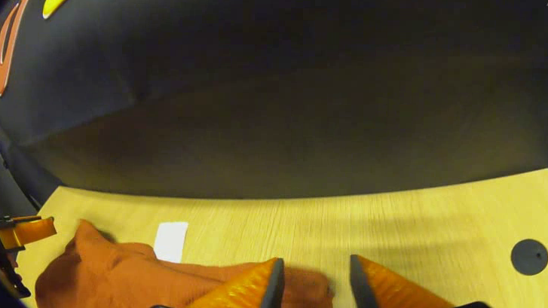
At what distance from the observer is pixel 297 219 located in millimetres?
305

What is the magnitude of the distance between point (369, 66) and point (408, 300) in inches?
7.62

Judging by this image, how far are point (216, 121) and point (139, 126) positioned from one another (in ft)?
0.36

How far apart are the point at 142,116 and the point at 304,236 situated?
0.828 feet

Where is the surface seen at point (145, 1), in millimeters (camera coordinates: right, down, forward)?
(-123, -148, 149)

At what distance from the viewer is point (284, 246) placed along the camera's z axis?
0.894 feet

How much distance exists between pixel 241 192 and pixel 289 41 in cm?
23.5

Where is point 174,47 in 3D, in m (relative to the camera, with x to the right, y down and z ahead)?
(-0.093, -0.106, 0.184)

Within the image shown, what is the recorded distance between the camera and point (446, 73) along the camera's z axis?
0.17 metres

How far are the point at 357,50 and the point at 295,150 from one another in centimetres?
13.4

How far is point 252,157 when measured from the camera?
0.904 ft

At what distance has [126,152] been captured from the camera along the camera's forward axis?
30.4 cm

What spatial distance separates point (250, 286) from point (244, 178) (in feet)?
0.67

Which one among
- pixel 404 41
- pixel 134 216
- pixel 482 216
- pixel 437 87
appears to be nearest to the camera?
pixel 404 41

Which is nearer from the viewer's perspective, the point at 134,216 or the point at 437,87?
the point at 437,87

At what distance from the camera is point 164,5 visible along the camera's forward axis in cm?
15.2

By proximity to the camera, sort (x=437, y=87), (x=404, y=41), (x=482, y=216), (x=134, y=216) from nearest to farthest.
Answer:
(x=404, y=41), (x=437, y=87), (x=482, y=216), (x=134, y=216)

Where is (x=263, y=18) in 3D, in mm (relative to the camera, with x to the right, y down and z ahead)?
(-13, -117, 160)

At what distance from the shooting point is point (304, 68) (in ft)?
0.63

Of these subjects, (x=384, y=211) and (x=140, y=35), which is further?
(x=384, y=211)

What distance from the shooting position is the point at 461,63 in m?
0.15

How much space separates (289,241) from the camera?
279 millimetres

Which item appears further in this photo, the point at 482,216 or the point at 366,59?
the point at 482,216
